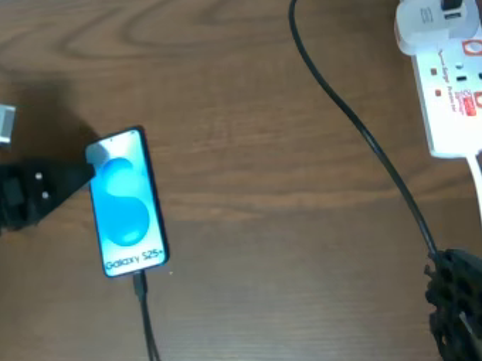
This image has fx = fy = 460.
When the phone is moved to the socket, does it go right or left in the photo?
right

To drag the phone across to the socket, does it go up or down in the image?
up

